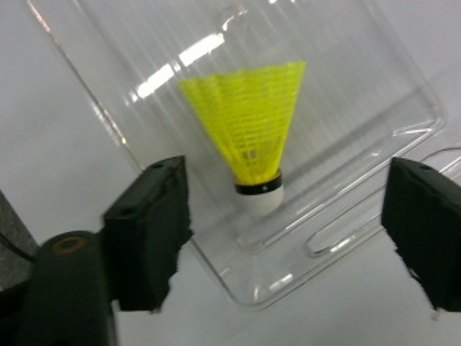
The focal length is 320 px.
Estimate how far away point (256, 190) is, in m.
0.162
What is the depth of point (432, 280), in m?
0.079
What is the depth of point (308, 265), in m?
0.198
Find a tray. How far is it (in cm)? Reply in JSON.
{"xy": [432, 82], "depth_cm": 19.4}
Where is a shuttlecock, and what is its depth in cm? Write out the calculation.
Location: (243, 101)
Edge pixels: (241, 71), (264, 215)
Size in pixels = √((264 - 241)² + (215 - 71)²) = 146 px
Actual size ≈ 7.4 cm
Depth = focal length × actual size / size in pixels = 320 × 7.4 / 146 = 16.2 cm
